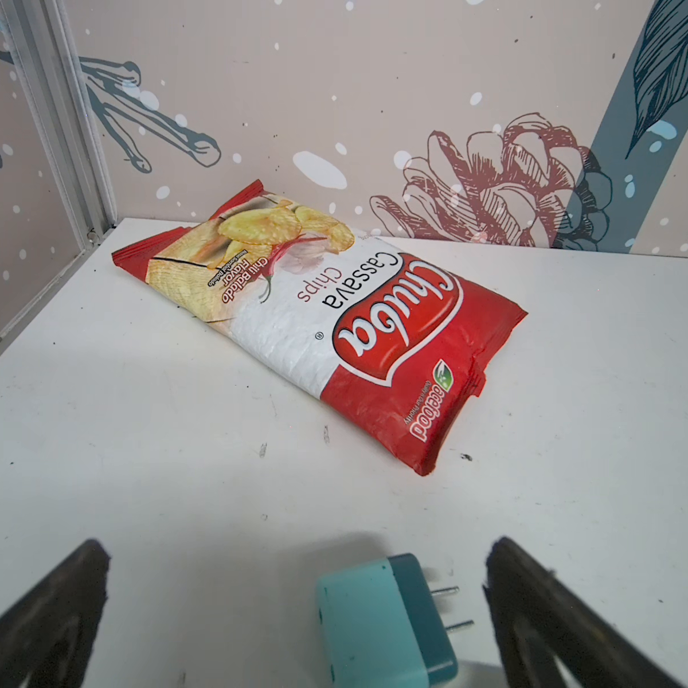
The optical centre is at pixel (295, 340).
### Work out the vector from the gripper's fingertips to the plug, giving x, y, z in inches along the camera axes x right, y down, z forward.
[1.4, 2.2, 1.9]

